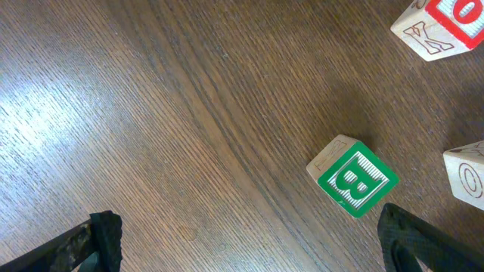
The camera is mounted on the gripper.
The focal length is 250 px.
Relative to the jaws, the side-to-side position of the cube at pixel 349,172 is 54 millimeters right.
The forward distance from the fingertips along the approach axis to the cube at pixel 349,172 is 31 millimeters.
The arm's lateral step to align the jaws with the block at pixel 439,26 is 91 millimeters right.
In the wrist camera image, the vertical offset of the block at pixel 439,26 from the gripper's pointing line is 69 millimeters up.
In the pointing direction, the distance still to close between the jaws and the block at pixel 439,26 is 51 millimeters.
